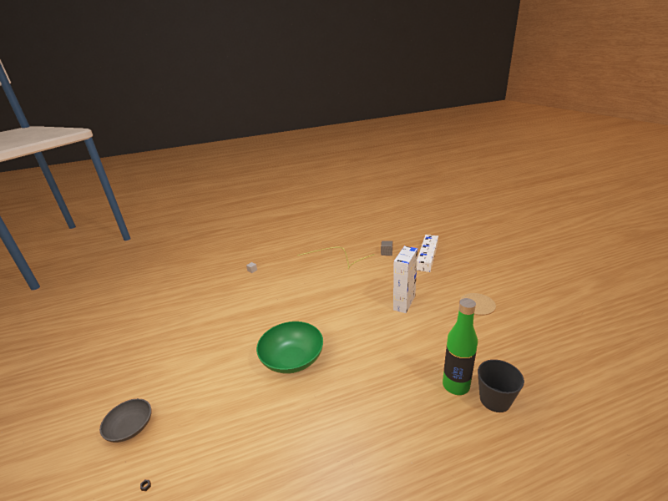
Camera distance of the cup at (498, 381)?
Its depth is about 0.803 metres.
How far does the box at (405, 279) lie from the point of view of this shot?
Approximately 0.999 metres.
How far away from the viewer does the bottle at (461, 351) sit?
About 0.745 metres from the camera.
